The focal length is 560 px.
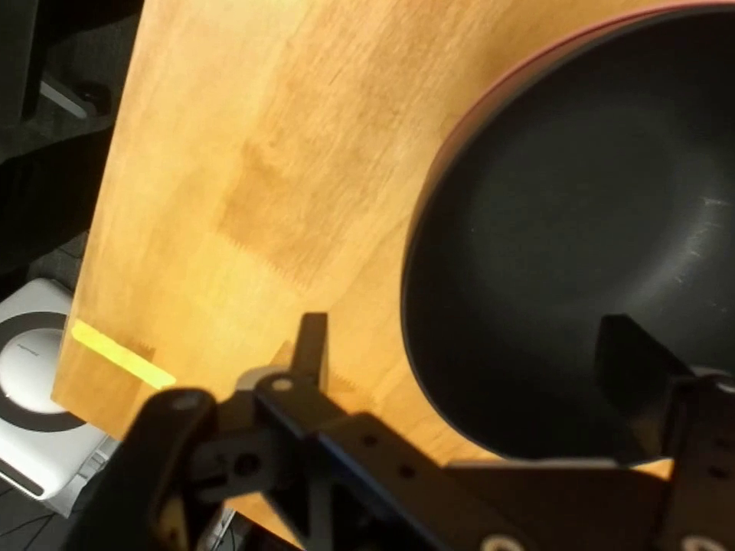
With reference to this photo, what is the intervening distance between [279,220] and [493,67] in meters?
0.145

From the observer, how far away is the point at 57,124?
1.245m

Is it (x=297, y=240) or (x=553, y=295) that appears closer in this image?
(x=553, y=295)

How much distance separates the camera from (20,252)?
817 mm

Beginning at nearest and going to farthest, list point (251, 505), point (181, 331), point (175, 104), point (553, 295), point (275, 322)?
point (553, 295)
point (175, 104)
point (275, 322)
point (181, 331)
point (251, 505)

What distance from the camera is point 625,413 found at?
14.7cm

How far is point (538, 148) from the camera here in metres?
0.237

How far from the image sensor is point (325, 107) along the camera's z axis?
28.0cm

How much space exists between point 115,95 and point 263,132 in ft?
3.458

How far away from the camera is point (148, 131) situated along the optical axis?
0.319 meters

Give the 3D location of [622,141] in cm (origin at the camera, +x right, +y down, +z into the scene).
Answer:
(10.6, -5.6, 23.6)

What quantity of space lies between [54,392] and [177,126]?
12.56 inches

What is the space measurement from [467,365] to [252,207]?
157 mm

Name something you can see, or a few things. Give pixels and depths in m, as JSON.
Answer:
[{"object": "black bowl", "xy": [578, 199], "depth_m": 0.253}]

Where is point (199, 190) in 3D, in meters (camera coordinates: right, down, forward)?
(-0.100, -0.051, 0.331)

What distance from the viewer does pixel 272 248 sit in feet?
1.112

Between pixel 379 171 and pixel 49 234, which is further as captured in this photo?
pixel 49 234

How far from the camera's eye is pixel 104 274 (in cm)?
39.7
